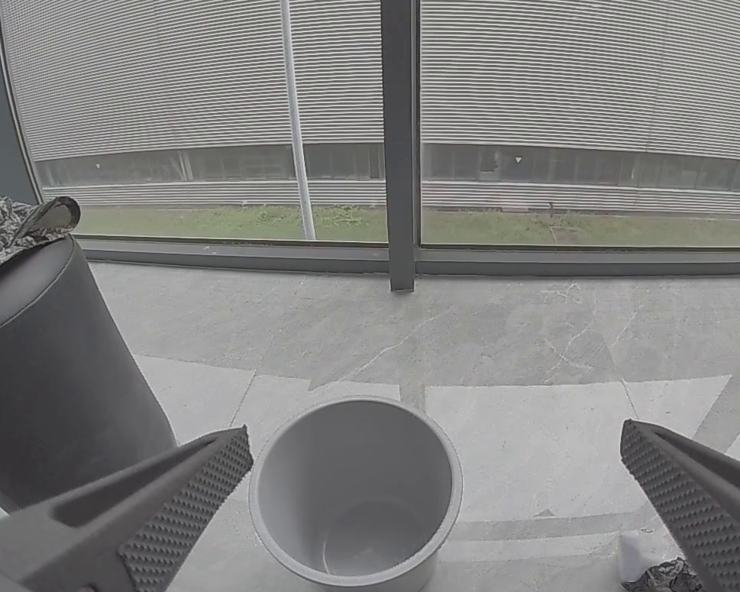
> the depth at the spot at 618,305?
0.526 m
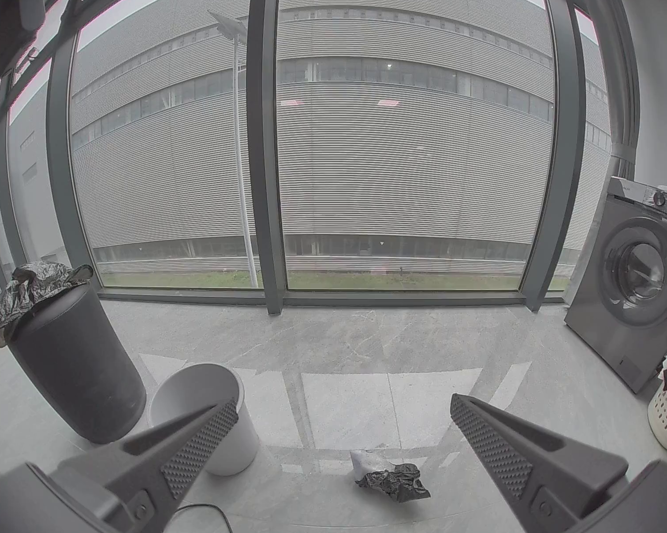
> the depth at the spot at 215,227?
0.620 m
